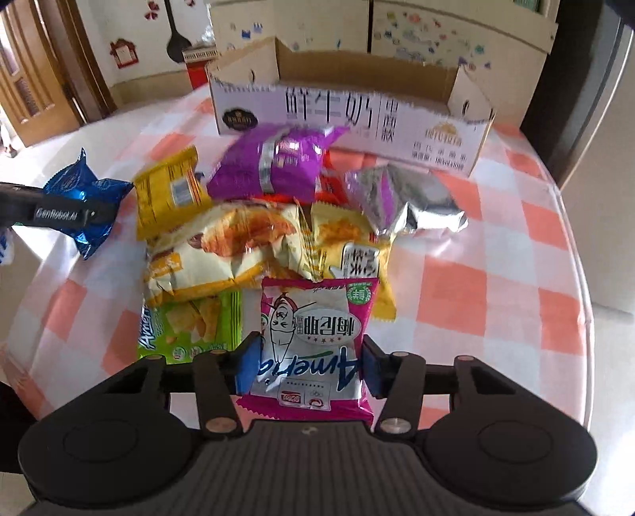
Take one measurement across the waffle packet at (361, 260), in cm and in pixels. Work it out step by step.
Physical size ≈ 4.8 cm
Edge pixels: (319, 264), (388, 259)
Apparent size = √((388 - 319)² + (264 - 259)²) = 69 px
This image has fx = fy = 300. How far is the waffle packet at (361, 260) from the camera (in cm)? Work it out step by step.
Distance = focal length · physical size / apparent size = 300 · 4.8 / 69 = 20.9 cm
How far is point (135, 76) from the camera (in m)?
0.942
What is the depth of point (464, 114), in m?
0.286
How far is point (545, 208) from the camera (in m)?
0.249
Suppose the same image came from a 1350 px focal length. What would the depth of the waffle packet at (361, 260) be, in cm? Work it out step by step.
Distance = focal length · physical size / apparent size = 1350 · 4.8 / 69 = 93.9 cm
